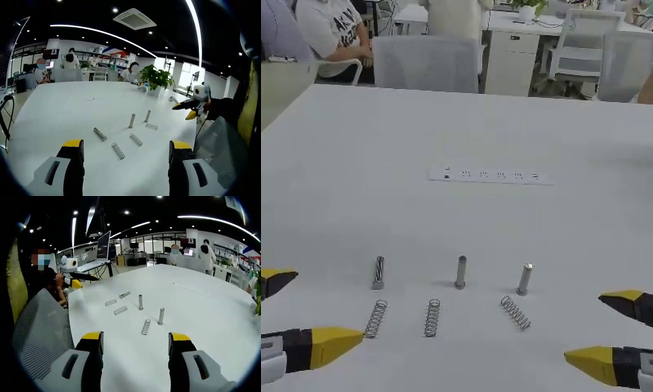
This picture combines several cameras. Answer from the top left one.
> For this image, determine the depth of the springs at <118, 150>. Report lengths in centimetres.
about 21 centimetres
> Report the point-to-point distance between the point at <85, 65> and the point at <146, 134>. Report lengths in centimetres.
about 352 centimetres
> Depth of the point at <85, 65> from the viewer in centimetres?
about 291 centimetres
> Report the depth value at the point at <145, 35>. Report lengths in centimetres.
about 318 centimetres
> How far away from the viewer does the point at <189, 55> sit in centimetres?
about 316 centimetres
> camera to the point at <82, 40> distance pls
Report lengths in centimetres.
about 376 centimetres
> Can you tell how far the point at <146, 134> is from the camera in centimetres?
about 30 centimetres
